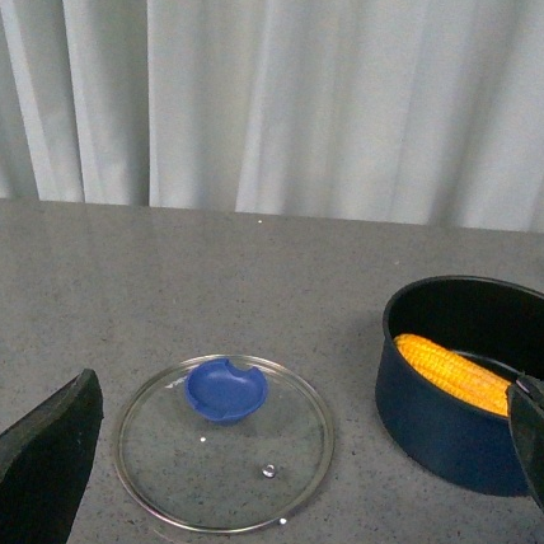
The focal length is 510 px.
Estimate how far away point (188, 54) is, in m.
0.629
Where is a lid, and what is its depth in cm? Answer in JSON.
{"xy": [216, 477], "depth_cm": 36.3}
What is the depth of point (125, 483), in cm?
35.0
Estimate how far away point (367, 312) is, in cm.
54.4
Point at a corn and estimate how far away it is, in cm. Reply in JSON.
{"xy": [453, 373], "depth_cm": 38.6}
